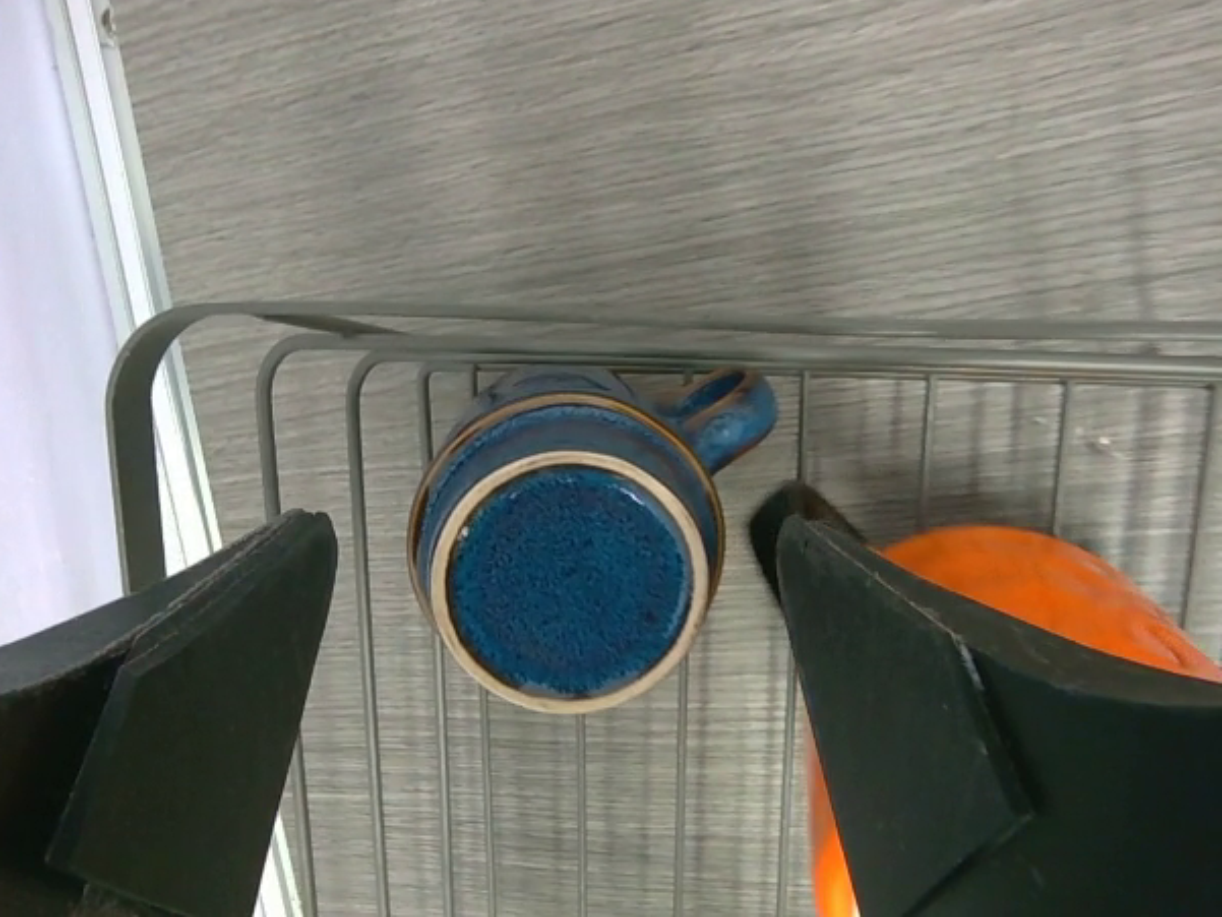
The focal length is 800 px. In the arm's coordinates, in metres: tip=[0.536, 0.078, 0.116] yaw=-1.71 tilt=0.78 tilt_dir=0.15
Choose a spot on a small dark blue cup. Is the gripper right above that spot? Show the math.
Small dark blue cup: at (566, 576)
Where the gripper would land: (555, 531)
Offset right in the image ≈ 0.005 m
Offset up in the image ≈ -0.005 m
Image right, in the arm's axes = (cos(yaw), sin(yaw)) = (cos(-1.71), sin(-1.71)) = (-0.139, -0.990)
Image up, in the arm's axes = (-sin(yaw), cos(yaw)) = (0.990, -0.139)
Move = offset right * image right + offset up * image up = 0.005 * (-0.139, -0.990) + (-0.005) * (0.990, -0.139) = (-0.006, -0.004) m
New position = tip + move = (0.536, 0.078) + (-0.006, -0.004) = (0.530, 0.074) m
Distance to move = sqrt((-0.006)^2 + (-0.004)^2) = 0.007 m
Lined up (within 0.02 m)? 0.007 < 0.02, so yes
